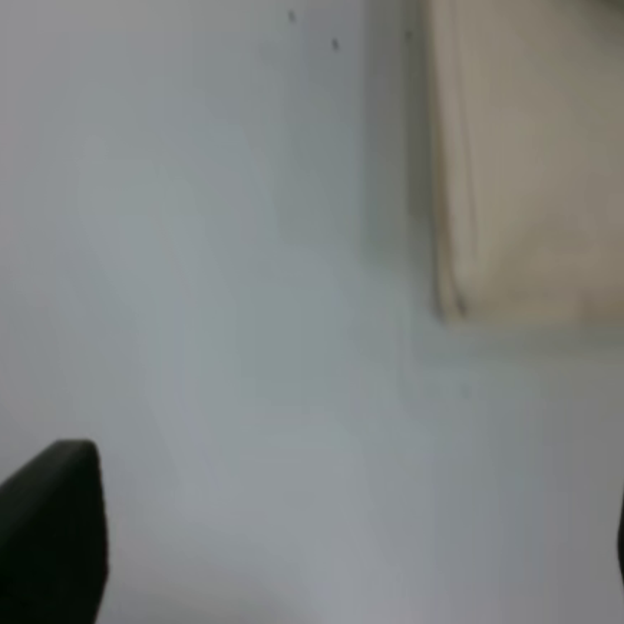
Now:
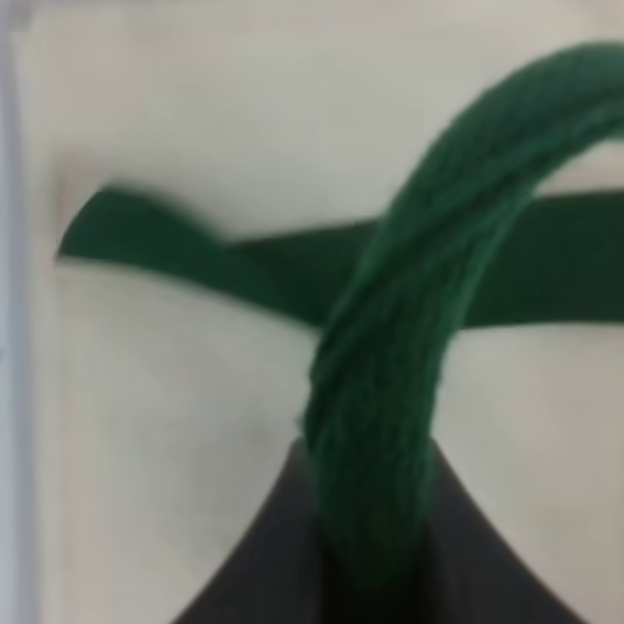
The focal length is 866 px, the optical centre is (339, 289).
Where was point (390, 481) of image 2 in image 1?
on the gripper
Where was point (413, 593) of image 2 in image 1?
on the gripper
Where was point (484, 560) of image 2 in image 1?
on the gripper
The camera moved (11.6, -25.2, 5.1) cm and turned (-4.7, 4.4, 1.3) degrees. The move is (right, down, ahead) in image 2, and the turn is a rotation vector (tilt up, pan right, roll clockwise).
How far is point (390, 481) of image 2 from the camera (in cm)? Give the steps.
In image 1: it moves with the camera, so can't triangulate
Depth: about 9.6 cm
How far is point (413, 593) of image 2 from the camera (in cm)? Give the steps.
In image 1: it moves with the camera, so can't triangulate
Depth: about 9.4 cm
